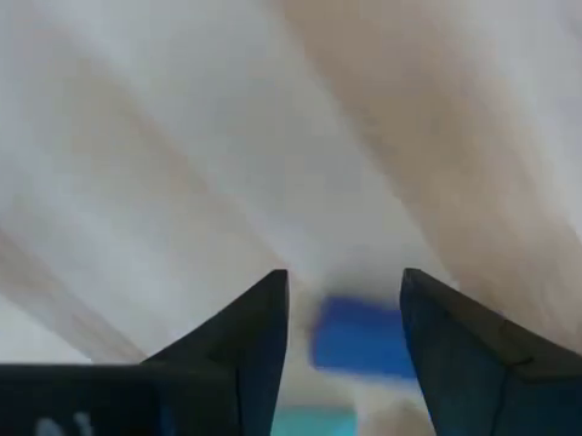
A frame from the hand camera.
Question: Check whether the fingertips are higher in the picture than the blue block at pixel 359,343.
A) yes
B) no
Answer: A) yes

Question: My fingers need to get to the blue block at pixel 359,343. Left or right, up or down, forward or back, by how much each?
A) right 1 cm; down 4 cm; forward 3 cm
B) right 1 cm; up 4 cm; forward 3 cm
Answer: A) right 1 cm; down 4 cm; forward 3 cm

